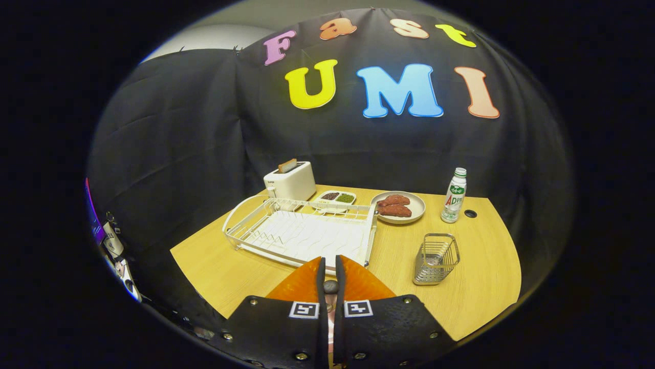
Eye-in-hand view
Prompt: Find which of the point at x=331, y=186 and the point at x=222, y=240 lies farther from the camera.
Response: The point at x=331, y=186.

Prompt: Which is farther from the spot the photo was taken from, the point at x=449, y=146 or the point at x=313, y=122?
Response: The point at x=313, y=122.

Prompt: Estimate the distance between the camera and the point at x=384, y=173. In mm, please.
Response: ~731 mm.

Prompt: I'm wondering how far the point at x=384, y=173 is from the point at x=222, y=240. In mm, please.
Response: ~736 mm.

